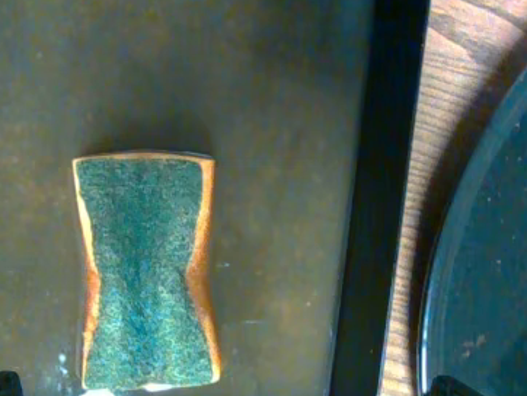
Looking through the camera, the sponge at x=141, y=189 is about 17 centimetres away.
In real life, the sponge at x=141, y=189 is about 9 centimetres long.
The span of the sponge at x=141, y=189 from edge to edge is 4 centimetres.
